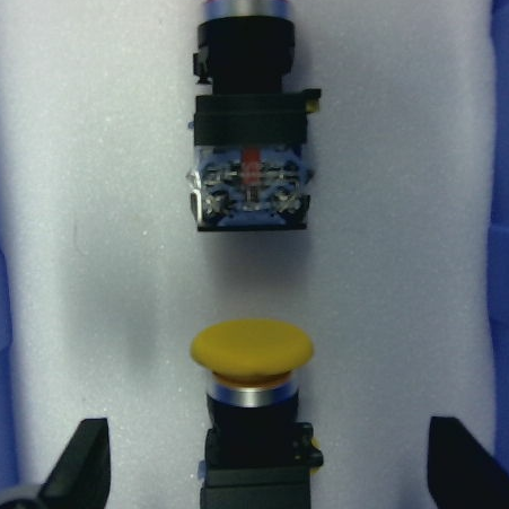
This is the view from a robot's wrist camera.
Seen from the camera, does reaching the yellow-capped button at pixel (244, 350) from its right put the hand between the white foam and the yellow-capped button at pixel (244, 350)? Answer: No
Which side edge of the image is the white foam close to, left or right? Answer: Left
